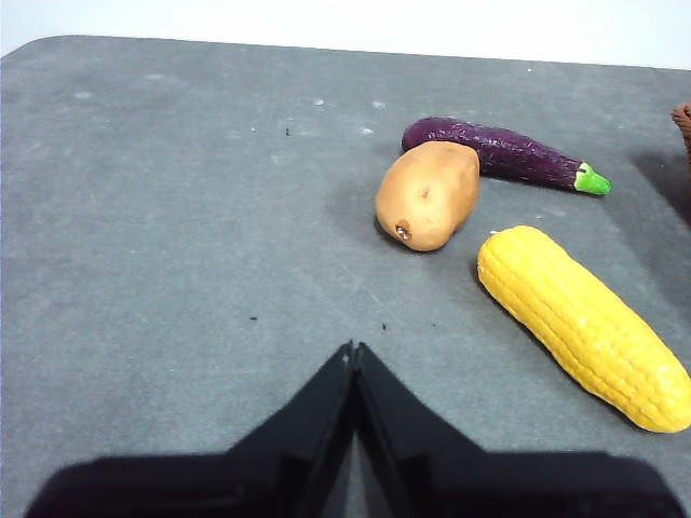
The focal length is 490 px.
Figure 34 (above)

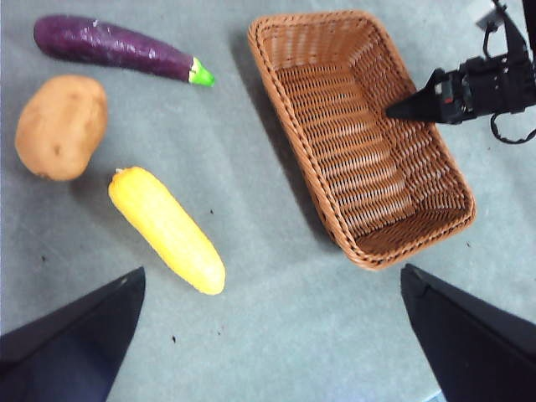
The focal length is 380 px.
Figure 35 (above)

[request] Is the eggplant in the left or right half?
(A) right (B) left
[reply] B
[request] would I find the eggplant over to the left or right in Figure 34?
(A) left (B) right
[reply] B
